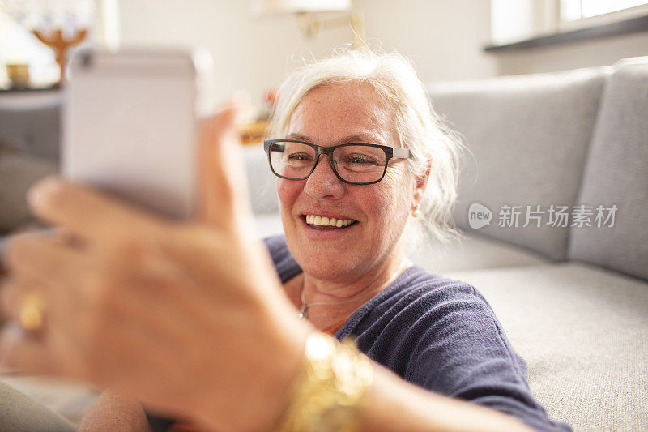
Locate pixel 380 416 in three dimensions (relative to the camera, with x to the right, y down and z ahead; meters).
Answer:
(0.05, 0.16, 0.47)

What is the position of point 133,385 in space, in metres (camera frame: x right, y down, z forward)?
(-0.14, 0.12, 0.41)

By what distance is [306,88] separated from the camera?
1066 mm

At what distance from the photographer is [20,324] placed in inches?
16.2

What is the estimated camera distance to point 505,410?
568 millimetres

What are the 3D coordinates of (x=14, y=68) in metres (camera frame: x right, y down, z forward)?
(-1.99, -0.95, 3.66)

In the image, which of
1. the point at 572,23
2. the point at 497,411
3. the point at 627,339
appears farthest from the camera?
the point at 572,23

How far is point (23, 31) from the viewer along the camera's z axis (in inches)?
162

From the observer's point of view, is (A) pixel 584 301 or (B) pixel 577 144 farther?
(B) pixel 577 144

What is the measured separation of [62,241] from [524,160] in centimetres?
159

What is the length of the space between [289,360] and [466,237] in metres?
1.58

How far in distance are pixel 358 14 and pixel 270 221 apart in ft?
5.63

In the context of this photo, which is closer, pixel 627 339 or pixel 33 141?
pixel 627 339

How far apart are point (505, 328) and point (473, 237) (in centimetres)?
87

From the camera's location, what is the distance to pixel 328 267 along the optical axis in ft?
3.27

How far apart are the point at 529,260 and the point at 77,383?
1486mm

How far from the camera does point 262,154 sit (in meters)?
2.42

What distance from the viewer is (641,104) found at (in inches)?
53.4

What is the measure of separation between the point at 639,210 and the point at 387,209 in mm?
688

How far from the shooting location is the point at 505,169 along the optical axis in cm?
181

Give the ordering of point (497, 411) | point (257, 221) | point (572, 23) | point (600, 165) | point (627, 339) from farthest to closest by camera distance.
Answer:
point (572, 23), point (257, 221), point (600, 165), point (627, 339), point (497, 411)

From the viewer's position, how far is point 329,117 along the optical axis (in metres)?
1.01

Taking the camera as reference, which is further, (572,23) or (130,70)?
(572,23)
